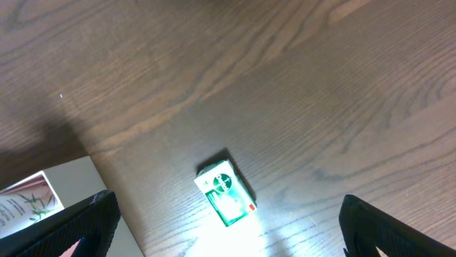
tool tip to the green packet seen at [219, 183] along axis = 194 mm
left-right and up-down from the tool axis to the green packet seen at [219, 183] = 11 mm to the left, 137 mm down
